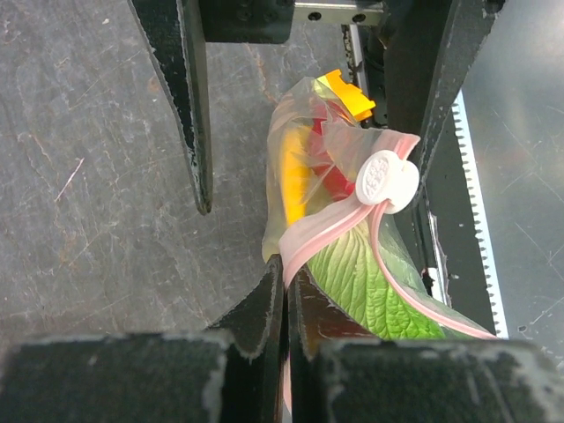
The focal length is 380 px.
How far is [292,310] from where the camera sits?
0.303 ft

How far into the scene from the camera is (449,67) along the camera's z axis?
12.5 centimetres

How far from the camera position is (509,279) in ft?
1.458

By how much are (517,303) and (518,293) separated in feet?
0.041

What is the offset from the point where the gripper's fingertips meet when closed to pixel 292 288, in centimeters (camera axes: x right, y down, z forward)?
(0.1, 0.3, -4.2)

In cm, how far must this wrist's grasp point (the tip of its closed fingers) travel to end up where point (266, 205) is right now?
33.8

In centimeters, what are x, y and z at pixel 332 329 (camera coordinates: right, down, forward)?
(1.0, 2.4, 7.7)

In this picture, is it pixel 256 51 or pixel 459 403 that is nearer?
pixel 459 403

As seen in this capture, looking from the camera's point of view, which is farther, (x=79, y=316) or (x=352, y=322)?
(x=79, y=316)

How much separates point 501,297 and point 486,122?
21.6cm

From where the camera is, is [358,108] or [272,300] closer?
[272,300]

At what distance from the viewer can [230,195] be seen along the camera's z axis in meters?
0.492

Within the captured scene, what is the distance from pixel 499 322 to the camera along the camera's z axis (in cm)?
43.9

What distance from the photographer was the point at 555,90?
18.54 inches

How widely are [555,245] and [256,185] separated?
0.371m

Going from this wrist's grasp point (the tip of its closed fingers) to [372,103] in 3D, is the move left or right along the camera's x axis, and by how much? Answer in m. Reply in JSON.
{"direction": "right", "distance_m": 0.108}

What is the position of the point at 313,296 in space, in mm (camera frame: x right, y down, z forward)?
(8, 22, 98)

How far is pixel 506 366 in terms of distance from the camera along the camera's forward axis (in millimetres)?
31

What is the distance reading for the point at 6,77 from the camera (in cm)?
54.5

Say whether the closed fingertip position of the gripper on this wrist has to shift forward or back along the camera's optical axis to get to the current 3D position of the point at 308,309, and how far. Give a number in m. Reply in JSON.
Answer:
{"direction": "back", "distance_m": 0.061}

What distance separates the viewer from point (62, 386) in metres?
0.031

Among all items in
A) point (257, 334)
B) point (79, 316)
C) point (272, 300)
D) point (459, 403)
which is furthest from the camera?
point (79, 316)

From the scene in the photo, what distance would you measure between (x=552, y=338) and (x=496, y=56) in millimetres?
355

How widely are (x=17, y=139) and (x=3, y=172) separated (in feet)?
0.157

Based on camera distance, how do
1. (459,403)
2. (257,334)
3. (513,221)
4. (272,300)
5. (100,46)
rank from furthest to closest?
(100,46), (513,221), (272,300), (257,334), (459,403)

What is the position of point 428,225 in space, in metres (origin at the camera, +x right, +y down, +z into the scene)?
(0.180, 0.017, 0.463)

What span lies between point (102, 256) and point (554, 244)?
561mm
